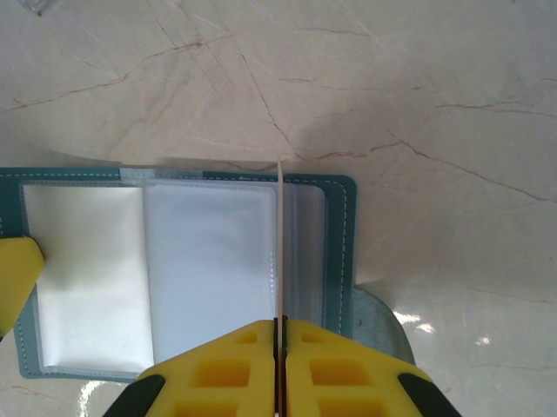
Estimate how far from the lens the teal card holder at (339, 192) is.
122 mm.
